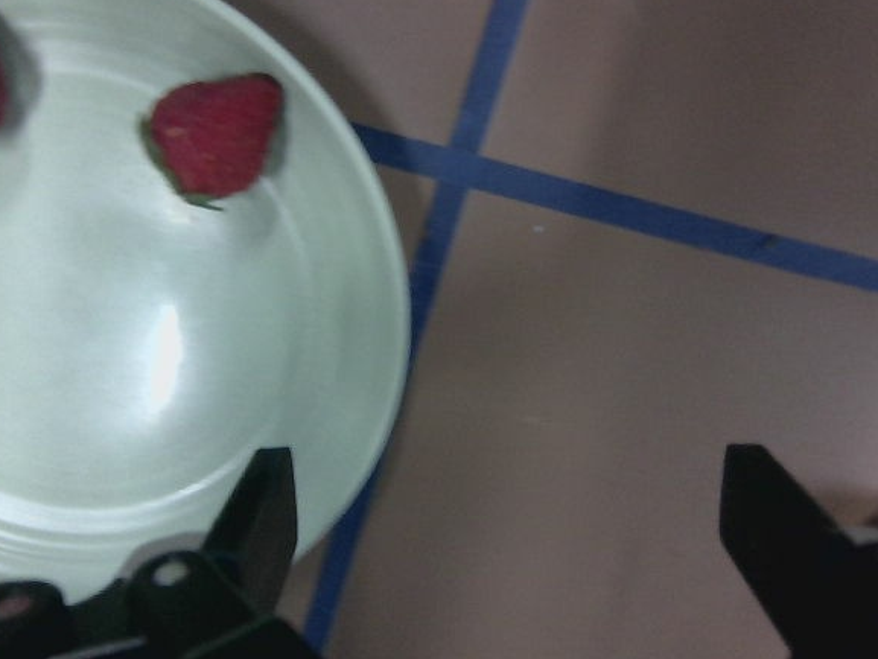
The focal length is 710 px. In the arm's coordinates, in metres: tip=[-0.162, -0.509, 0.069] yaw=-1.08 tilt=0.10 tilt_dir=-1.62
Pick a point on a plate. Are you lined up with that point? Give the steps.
Plate: pixel (149, 335)
Spot straight below the gripper: (478, 365)
Offset right in the image: about -0.097 m
Offset up in the image: about 0.016 m
Image right, in the arm's axes = (cos(yaw), sin(yaw)) = (cos(-1.08), sin(-1.08)) = (0.471, -0.882)
Image up, in the arm's axes = (-sin(yaw), cos(yaw)) = (0.882, 0.471)
Move = offset right * image right + offset up * image up = -0.097 * (0.471, -0.882) + 0.016 * (0.882, 0.471) = (-0.032, 0.093) m
Target = tip + move = (-0.162, -0.509) + (-0.032, 0.093) = (-0.194, -0.416) m
Distance to move = sqrt((-0.032)^2 + 0.093^2) = 0.098 m
Lined up (within 0.02 m)? 0.098 >= 0.02, so no
